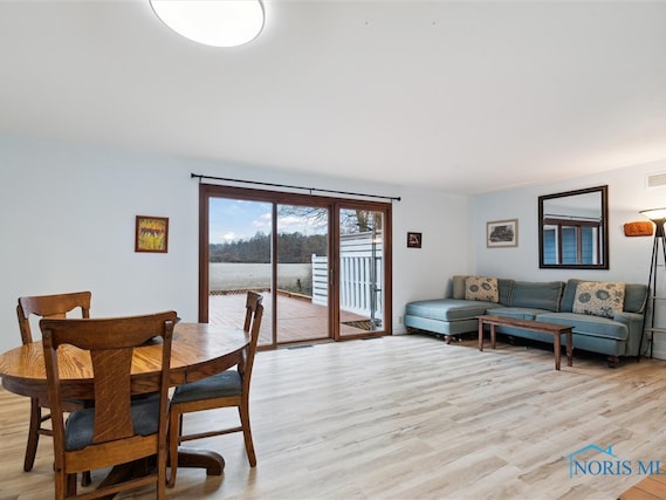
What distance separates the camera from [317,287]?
5128 mm

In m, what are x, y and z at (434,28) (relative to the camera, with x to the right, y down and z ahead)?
(0.52, -1.15, 1.85)

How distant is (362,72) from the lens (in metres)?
2.26

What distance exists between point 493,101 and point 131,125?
304cm

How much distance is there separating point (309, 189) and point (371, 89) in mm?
2504

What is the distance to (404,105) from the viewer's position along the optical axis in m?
2.77

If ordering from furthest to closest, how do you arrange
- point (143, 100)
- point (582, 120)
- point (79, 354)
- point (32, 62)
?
1. point (582, 120)
2. point (143, 100)
3. point (32, 62)
4. point (79, 354)

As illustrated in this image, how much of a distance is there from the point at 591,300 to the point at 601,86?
3110 millimetres

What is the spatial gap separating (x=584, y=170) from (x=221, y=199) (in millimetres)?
4745

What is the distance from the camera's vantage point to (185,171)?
4.10 metres

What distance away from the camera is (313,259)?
506cm

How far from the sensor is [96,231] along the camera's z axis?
359 centimetres

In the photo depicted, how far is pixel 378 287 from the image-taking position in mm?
5587

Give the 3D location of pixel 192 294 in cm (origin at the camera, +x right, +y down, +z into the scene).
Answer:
(-167, 53, 409)

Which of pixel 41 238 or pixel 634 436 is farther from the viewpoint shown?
pixel 41 238

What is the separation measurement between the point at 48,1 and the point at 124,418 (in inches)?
75.8

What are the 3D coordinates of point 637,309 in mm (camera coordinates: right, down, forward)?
(3585, 706, 4321)

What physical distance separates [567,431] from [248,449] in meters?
2.14

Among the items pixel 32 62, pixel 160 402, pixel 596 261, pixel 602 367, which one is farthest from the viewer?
pixel 596 261

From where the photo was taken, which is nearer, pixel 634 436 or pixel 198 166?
pixel 634 436

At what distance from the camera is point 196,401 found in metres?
1.85

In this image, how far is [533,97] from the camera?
8.74 ft

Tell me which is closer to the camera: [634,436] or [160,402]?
[160,402]
